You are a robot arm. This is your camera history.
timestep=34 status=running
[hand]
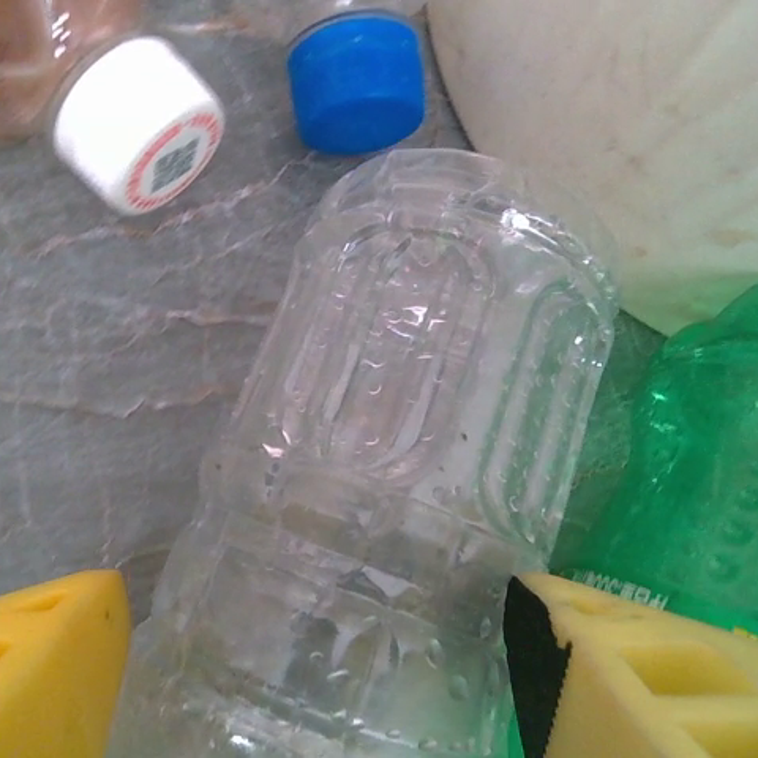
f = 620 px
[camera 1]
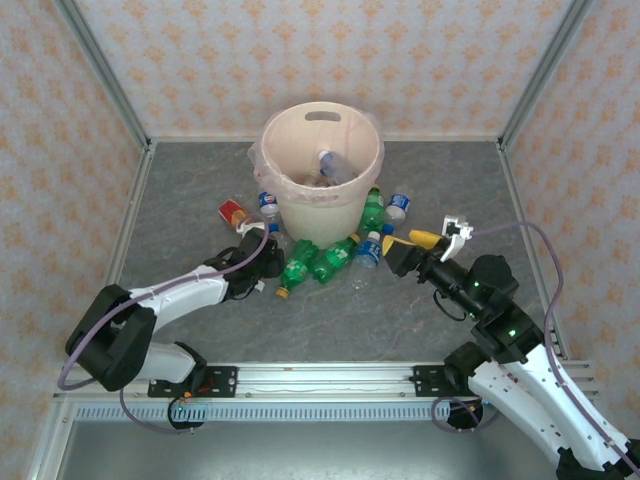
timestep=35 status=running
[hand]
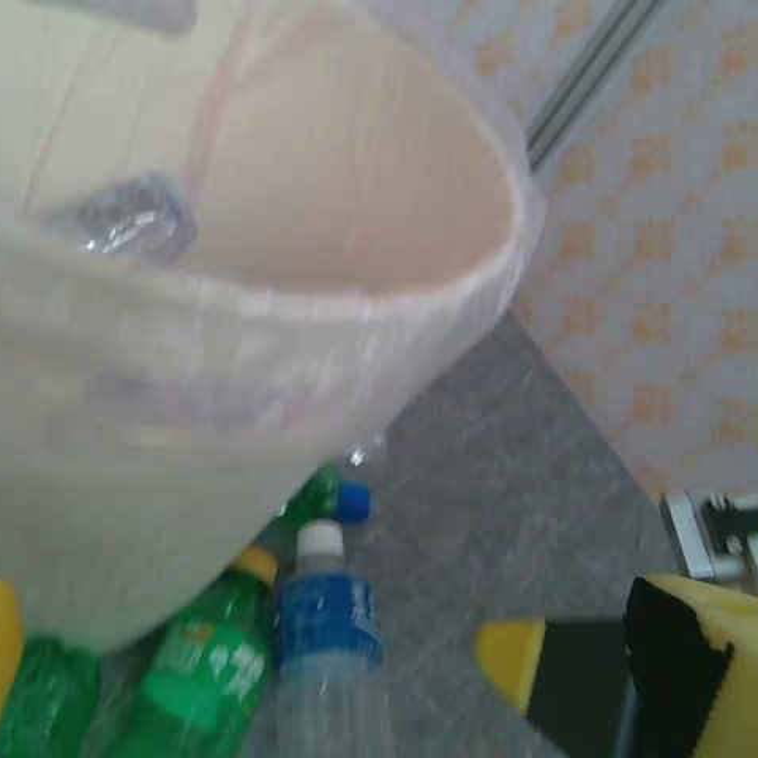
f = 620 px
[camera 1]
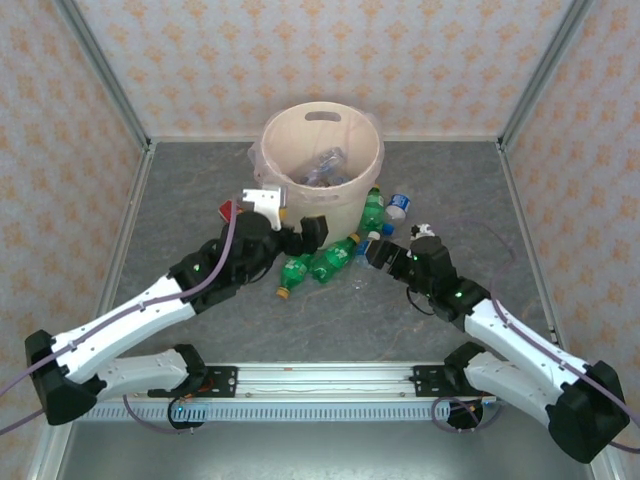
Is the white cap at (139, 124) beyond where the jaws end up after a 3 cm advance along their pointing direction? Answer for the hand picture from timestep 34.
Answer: yes
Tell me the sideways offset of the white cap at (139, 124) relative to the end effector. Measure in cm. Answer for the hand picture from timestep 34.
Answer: left: 3.3 cm
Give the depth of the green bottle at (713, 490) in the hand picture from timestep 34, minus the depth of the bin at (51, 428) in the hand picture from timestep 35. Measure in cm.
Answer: -4.1 cm
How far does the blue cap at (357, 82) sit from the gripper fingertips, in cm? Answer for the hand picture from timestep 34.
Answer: 10.5 cm
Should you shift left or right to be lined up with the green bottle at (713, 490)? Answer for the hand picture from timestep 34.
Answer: right
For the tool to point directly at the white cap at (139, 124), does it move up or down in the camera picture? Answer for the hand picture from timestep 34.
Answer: up
